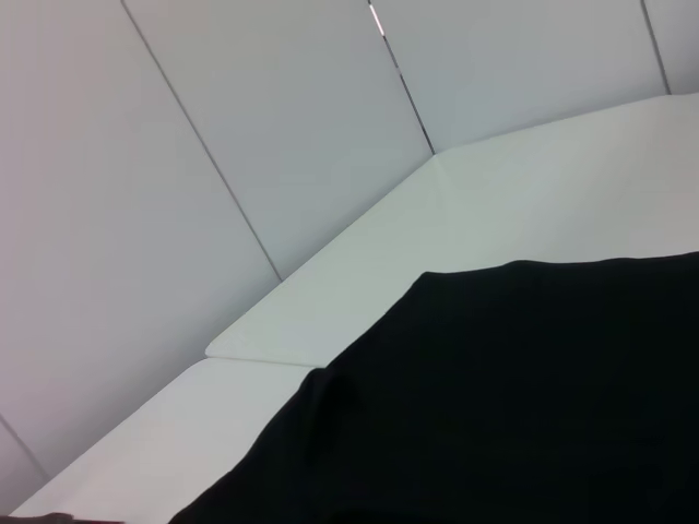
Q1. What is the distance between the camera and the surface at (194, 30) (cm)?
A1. 89.3

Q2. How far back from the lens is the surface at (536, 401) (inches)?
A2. 18.0

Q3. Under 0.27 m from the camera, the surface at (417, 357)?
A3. no

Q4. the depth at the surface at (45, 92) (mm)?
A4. 774

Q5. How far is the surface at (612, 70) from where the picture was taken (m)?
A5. 0.954

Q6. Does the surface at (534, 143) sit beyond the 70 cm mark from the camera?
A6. yes

